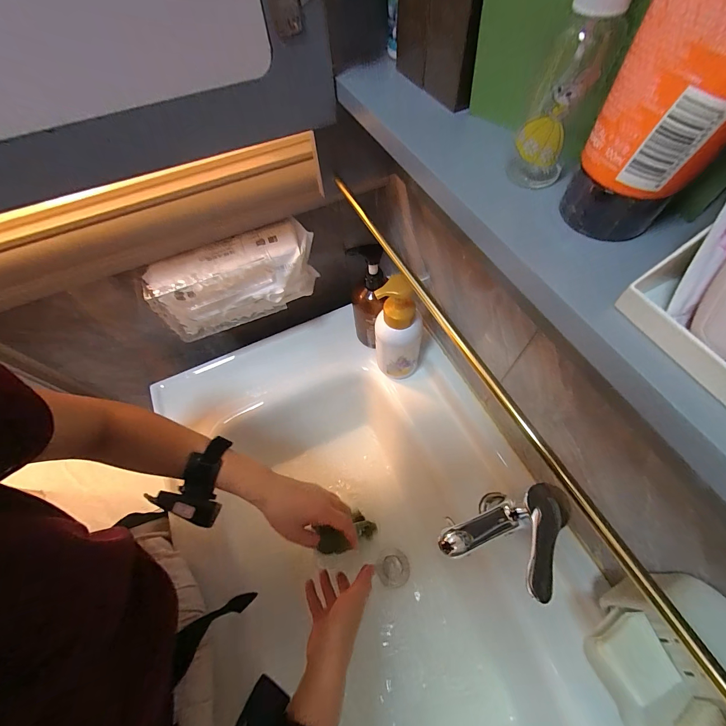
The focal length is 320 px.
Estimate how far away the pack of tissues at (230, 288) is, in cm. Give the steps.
Edge pixels: (142, 296), (312, 240)
True size ≈ 27.5 cm
Size in the image = √((312 − 142)² + (296 − 240)²) = 179 px
Depth = focal length × true size ÷ size in the image = 320 × 27.5 ÷ 179 = 49.2 cm
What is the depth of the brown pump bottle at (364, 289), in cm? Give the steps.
Edge pixels: (362, 244), (373, 348)
True size ≈ 17.6 cm
Size in the image = √((373 − 362)² + (348 − 244)²) = 105 px
Depth = focal length × true size ÷ size in the image = 320 × 17.6 ÷ 105 = 53.6 cm
